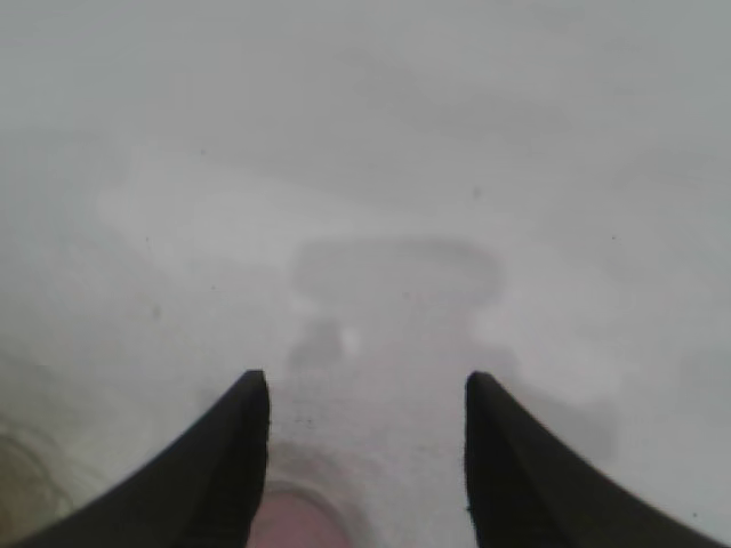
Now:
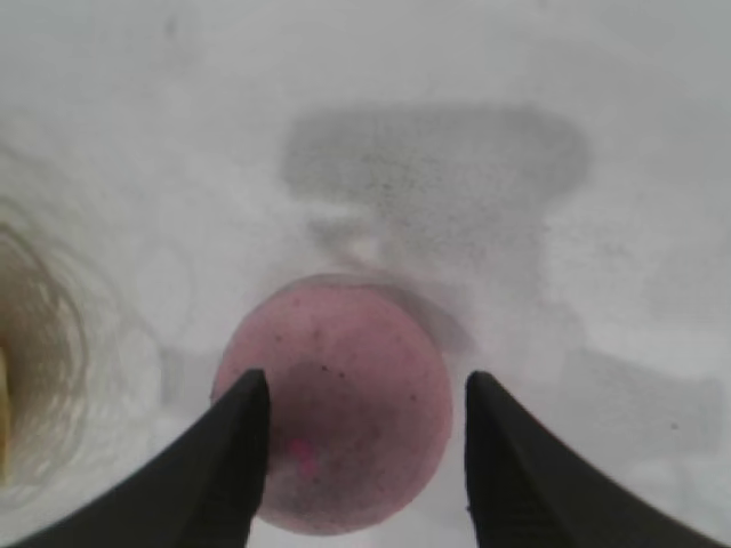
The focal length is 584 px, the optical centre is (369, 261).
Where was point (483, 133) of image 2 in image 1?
[376, 380]
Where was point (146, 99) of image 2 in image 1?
[136, 363]
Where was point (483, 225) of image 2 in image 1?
[380, 446]
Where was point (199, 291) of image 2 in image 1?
hidden
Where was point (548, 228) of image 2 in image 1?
[425, 447]
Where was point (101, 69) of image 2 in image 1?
[103, 342]
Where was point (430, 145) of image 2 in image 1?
[340, 390]
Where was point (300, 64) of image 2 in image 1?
[248, 335]
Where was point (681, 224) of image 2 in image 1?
hidden
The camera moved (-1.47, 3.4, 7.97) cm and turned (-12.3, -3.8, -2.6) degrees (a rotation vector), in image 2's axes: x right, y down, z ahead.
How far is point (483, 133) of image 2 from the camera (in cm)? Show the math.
Match in image 1: (376, 380)
Lens distortion: small
With the camera's turn undone = (376, 380) rotated by (12.3, 3.8, 2.6) degrees = (412, 254)
Parallax in y = 254 - 133 = 121 px
Pixels from centre = 254 - 261 = -7 px
Depth = (focal length * move down - pixels from centre * move ahead) / parallax = (584 * 3.4 - (-7) * 7.97) / 121 = (1985.6 - (-55.79)) / 121 = 2041.39 / 121 = 16.9 cm
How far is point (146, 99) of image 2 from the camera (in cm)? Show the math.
Match in image 1: (136, 363)
Lens distortion: small
With the camera's turn undone = (136, 363) rotated by (12.3, 3.8, 2.6) degrees = (181, 226)
Parallax in y = 226 - 99 = 127 px
Pixels from centre = 226 - 261 = -35 px
Depth = (focal length * move down - pixels from centre * move ahead) / parallax = (584 * 3.4 - (-35) * 7.97) / 127 = (1985.6 - (-278.95)) / 127 = 2264.55 / 127 = 17.8 cm
